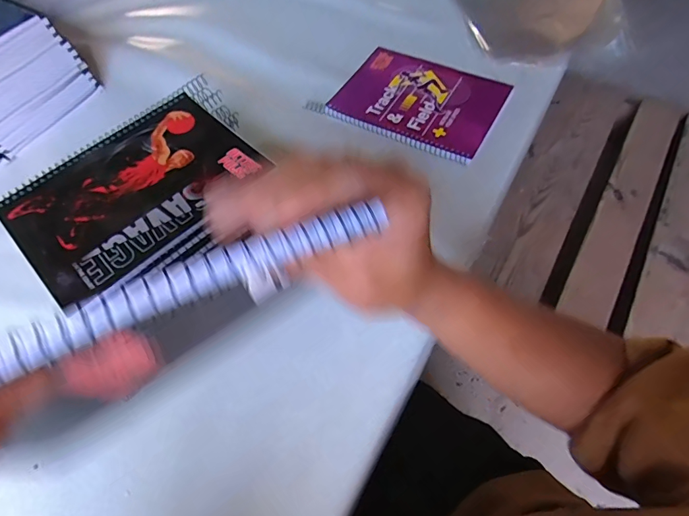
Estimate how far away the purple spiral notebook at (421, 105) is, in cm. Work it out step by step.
Edges: (308, 101), (474, 156)
Actual size ≈ 22.0 cm
Apparent size = sqrt((474 - 308)^2 + (156 - 101)^2) = 175 px
Focal length ≈ 430 px
Distance = focal length * actual size / apparent size = 430 * 22.0 / 175 = 54.1 cm
